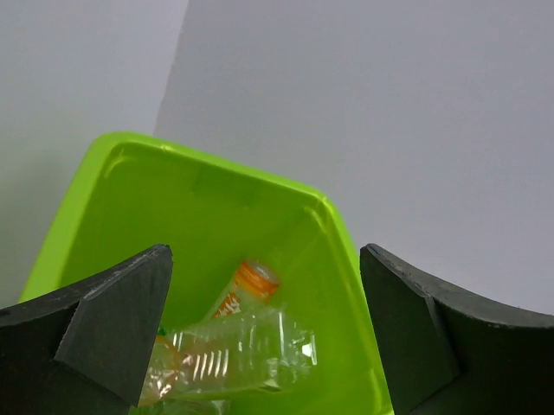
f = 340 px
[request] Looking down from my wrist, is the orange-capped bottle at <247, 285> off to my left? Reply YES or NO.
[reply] YES
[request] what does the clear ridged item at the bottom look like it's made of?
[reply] it looks like it's made of clear plastic.
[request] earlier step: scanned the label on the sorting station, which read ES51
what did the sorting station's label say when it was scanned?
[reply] the label read ES51.
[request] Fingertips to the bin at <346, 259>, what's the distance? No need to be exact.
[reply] ~25 centimeters
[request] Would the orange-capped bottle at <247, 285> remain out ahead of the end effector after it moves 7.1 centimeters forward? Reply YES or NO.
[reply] YES
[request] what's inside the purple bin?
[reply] the bin is green, not purple; it has bottles in it
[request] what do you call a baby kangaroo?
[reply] a joey
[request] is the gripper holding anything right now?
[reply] no, there's nothing between its two fingers.
